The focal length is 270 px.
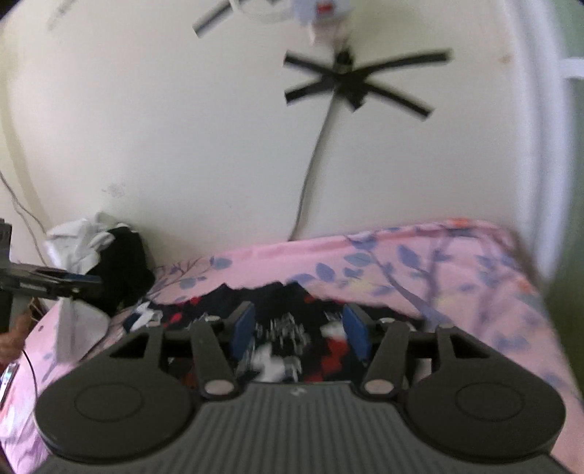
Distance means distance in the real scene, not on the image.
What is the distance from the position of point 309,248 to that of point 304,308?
0.13 metres

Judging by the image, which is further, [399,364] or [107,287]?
[107,287]

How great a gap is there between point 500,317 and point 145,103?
587 mm

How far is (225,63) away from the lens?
31.9 cm

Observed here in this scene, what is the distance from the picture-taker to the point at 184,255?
52.5 cm

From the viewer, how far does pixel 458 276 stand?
28.1 cm

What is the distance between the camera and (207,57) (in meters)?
0.32

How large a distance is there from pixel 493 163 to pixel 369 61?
222 millimetres

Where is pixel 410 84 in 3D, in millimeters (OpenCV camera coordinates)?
(142, -199, 286)

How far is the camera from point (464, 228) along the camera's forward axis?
12.99 inches

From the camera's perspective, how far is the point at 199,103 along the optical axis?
0.36m

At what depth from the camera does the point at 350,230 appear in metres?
0.41

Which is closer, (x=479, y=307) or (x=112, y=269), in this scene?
(x=479, y=307)

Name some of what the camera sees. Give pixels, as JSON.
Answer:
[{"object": "grey cable", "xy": [310, 164]}]

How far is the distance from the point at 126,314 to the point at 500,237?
0.66 m

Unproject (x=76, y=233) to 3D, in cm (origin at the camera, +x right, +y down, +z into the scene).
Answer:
(-48.3, -1.3, 43.8)

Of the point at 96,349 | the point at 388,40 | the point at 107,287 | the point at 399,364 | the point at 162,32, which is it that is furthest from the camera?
the point at 107,287

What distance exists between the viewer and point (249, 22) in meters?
0.28
